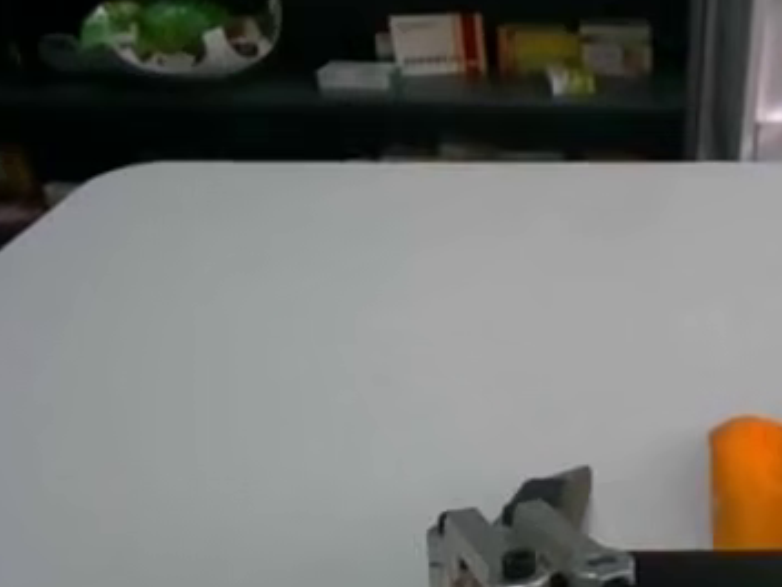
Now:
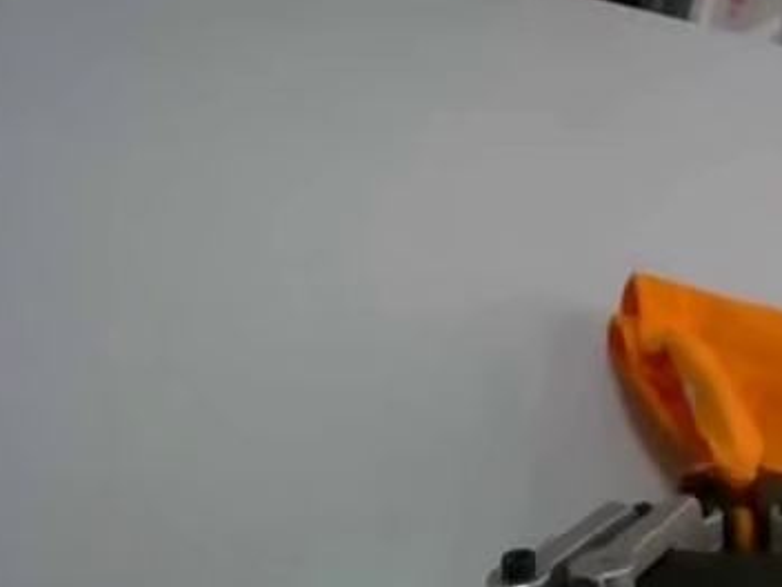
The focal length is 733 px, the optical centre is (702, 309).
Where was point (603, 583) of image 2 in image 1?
moved
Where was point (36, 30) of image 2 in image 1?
out of view
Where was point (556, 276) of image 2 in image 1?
out of view
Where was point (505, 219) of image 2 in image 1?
out of view
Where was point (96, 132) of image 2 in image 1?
out of view
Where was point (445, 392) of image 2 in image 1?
out of view
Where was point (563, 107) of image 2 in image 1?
[618, 427]
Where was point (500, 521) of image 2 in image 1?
out of view
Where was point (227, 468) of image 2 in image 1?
out of view
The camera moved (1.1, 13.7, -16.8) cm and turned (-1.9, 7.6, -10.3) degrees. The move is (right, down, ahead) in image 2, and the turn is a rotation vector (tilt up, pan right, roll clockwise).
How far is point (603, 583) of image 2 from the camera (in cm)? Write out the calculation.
Same point in image 1: it moved, so can't triangulate
Estimated depth ≈ 15.3 cm
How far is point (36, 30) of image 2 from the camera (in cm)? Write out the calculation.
Same point in image 1: out of view, so can't triangulate
Estimated depth ≈ 32.8 cm
